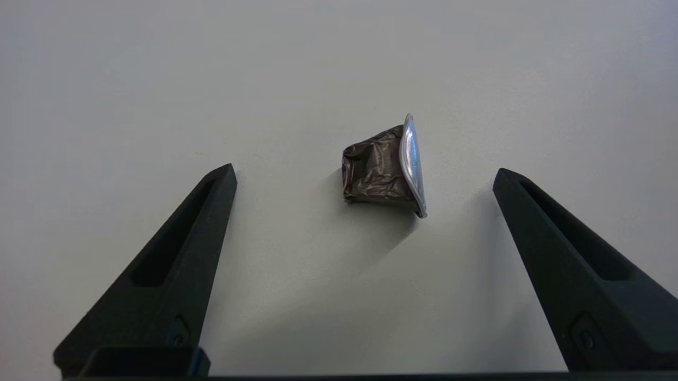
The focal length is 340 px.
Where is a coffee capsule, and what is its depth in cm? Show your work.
Pixel: (384, 169)
Opposite edges: (342, 176), (420, 165)
Apparent span = √((420 - 342)² + (176 - 165)²) = 79 px
Actual span ≈ 2.7 cm
Depth = focal length · actual span / apparent span = 340 · 2.7 / 79 = 11.6 cm
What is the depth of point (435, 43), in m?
0.15
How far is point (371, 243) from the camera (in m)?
0.12
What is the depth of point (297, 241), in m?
0.12
